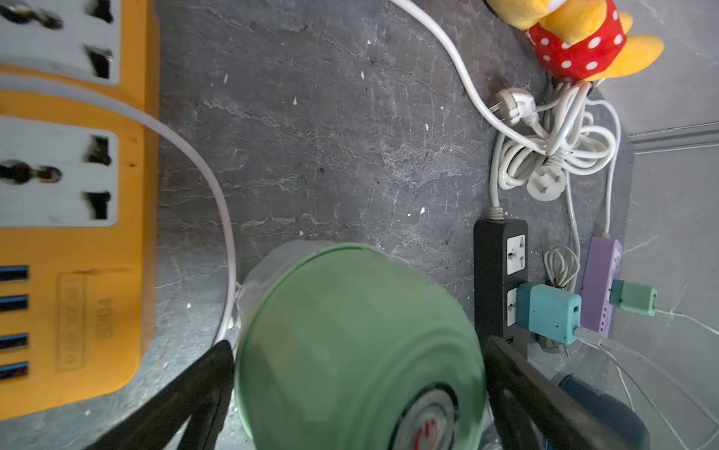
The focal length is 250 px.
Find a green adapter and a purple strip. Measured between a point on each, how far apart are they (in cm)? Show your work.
Green adapter: pixel (634, 298), depth ≈ 39.4 cm
Purple strip: pixel (601, 273), depth ≈ 41.7 cm
Offset in the image plane ≈ 4.3 cm
Depth offset = 41.7 - 39.4 = 2.3 cm
Total distance = sqrt(offset in the image plane^2 + depth offset^2) = sqrt(4.3^2 + 2.3^2) = 4.9 cm
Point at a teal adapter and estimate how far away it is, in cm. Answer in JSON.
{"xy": [548, 312], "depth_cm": 23.2}
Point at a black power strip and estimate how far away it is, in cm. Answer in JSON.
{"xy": [500, 249], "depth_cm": 24.3}
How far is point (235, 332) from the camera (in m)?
0.149
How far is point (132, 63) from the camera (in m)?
0.098
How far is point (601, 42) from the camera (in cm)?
22.8
